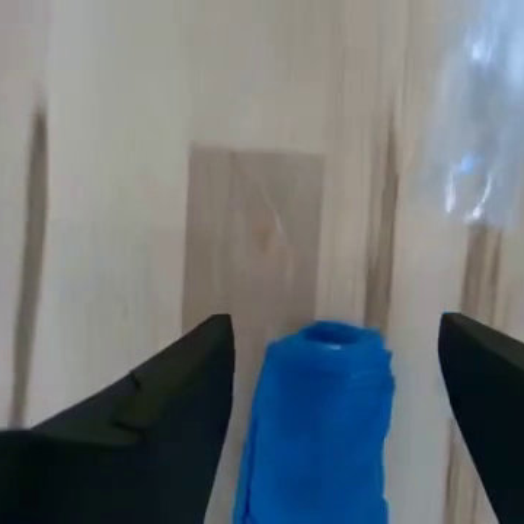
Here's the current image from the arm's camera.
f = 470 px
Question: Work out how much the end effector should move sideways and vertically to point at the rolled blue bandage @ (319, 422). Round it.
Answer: left by 0 centimeters, down by 4 centimeters

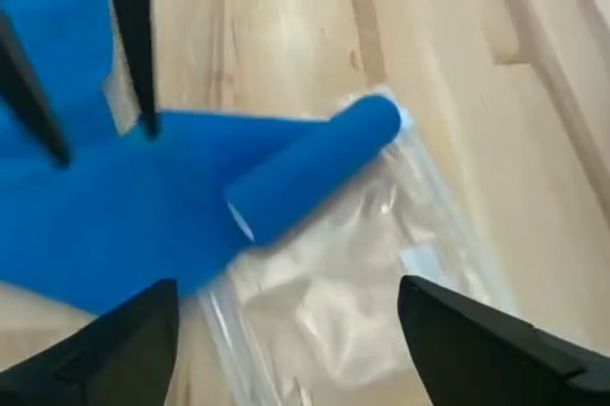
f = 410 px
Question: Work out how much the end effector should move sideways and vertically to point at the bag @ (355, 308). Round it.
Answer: right by 4 centimeters, down by 6 centimeters

